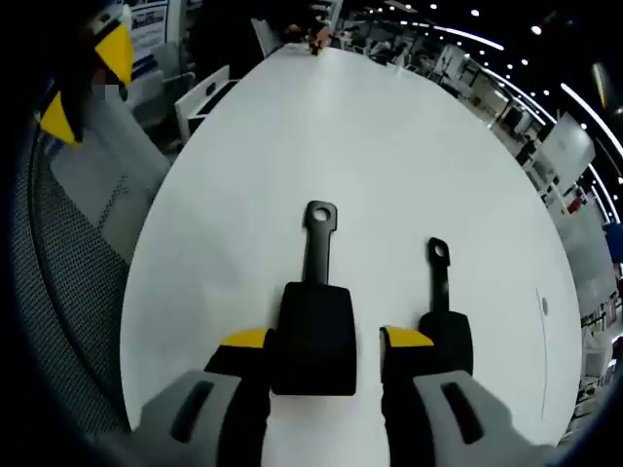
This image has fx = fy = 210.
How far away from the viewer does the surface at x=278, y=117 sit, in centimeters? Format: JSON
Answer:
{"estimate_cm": 28.5}
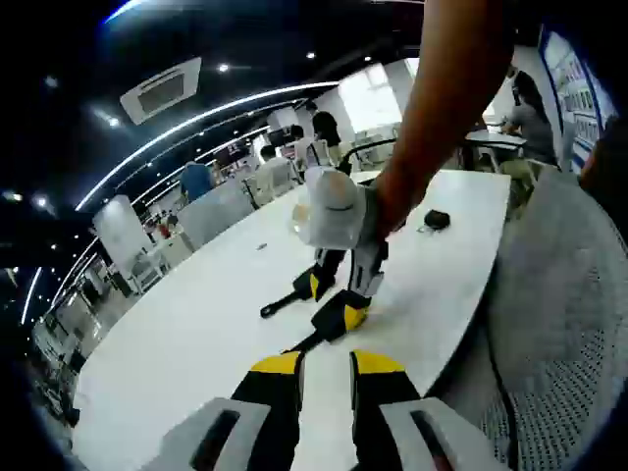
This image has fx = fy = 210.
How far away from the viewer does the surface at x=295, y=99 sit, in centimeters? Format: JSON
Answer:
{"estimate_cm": 468.5}
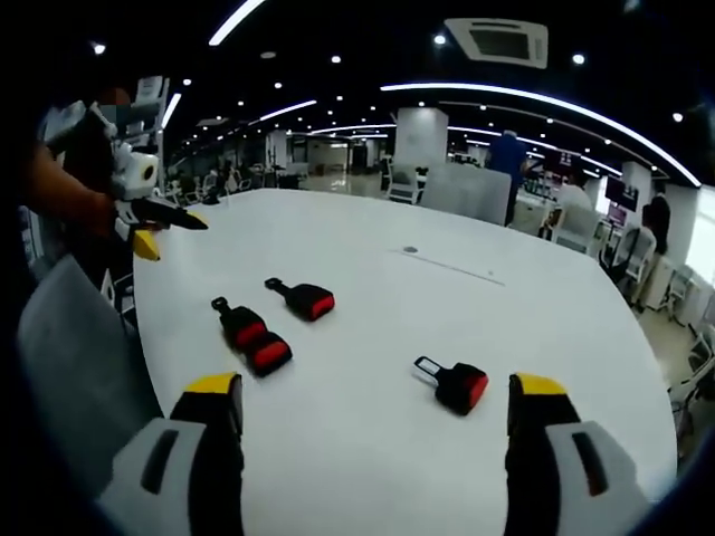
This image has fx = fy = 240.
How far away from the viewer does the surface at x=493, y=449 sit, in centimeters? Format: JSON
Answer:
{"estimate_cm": 15.7}
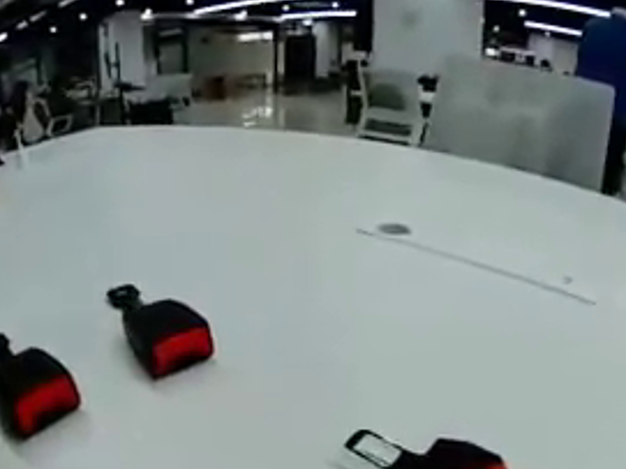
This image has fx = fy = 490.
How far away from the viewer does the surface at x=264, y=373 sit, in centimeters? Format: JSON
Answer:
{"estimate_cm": 31.9}
